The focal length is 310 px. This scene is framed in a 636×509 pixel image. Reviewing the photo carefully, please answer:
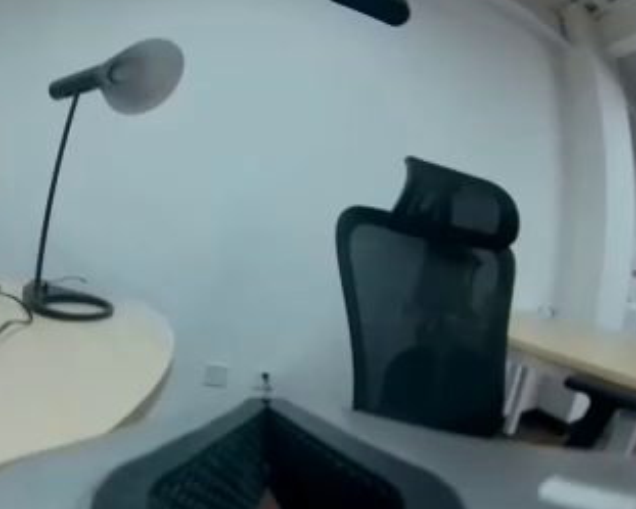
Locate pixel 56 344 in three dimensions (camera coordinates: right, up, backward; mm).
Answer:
(-297, -109, -269)

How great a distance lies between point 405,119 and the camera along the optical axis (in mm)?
1172

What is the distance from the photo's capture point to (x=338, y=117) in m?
1.08

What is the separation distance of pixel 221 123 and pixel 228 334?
72.1cm

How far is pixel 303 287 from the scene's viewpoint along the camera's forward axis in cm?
107.2

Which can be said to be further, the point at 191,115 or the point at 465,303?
the point at 191,115

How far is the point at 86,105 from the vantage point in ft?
2.60

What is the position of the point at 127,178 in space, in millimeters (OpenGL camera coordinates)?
(-606, 252, -857)

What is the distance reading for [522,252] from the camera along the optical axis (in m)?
1.40

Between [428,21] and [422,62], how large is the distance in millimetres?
247

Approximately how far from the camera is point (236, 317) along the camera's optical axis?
100.2 cm

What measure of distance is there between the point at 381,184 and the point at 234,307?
2.262 feet

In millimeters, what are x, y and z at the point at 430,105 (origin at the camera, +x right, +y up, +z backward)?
(480, 604, -1210)

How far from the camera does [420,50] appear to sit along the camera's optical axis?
1195 mm

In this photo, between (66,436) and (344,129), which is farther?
(344,129)

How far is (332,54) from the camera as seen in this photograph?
1068 mm

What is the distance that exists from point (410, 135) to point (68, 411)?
4.226 feet

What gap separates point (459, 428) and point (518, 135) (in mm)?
1394

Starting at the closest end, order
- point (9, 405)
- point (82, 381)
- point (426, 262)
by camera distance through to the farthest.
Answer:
point (9, 405) → point (82, 381) → point (426, 262)

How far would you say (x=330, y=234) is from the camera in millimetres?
1092

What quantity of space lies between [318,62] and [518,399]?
1.95 metres

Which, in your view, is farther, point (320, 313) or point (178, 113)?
point (320, 313)

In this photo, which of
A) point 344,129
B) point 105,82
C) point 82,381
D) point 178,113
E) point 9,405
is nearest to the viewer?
point 9,405
